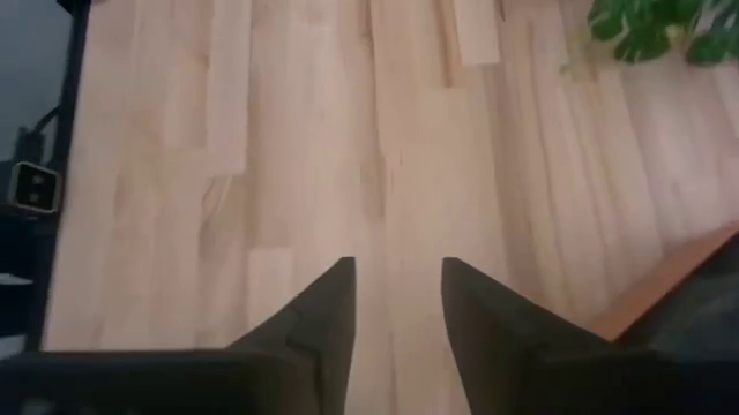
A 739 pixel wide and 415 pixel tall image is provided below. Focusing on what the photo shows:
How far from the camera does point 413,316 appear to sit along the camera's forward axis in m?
0.342

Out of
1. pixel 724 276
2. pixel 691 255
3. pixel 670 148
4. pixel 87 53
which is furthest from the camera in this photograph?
pixel 87 53

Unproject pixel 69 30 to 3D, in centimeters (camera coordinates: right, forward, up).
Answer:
(-35.2, 43.9, 21.3)

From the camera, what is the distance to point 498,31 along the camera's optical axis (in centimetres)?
40.6

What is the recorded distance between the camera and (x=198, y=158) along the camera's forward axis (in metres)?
0.391

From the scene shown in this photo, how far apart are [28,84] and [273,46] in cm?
28.4

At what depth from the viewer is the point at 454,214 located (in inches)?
14.26

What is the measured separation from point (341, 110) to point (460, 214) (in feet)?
0.540

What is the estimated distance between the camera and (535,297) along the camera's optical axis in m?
0.340

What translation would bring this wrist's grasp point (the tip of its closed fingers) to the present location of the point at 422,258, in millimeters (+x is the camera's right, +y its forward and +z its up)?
(42, 245, -28)

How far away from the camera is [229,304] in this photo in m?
0.355

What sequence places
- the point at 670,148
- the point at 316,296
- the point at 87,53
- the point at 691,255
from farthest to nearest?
the point at 87,53 → the point at 670,148 → the point at 691,255 → the point at 316,296

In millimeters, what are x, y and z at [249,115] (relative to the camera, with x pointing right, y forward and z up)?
(-125, 399, 101)

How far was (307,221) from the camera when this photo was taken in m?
0.369

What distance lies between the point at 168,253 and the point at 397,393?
258 mm

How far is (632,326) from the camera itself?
0.264 meters

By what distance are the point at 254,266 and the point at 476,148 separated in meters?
0.249

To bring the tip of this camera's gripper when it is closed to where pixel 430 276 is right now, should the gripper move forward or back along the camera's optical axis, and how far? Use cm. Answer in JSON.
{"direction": "forward", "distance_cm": 24.1}

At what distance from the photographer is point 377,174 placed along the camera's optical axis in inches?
14.81

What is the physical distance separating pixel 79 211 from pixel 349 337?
0.416 m

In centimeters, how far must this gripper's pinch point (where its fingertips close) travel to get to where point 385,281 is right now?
24.7

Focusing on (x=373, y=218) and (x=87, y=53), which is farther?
(x=87, y=53)

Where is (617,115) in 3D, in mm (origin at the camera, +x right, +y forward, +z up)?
(254, 376, 96)

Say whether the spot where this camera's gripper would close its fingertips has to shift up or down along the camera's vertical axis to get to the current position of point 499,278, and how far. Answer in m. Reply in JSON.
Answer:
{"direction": "down", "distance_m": 0.045}

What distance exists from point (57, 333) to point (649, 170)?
59.6 cm

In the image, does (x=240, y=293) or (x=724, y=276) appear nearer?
(x=724, y=276)
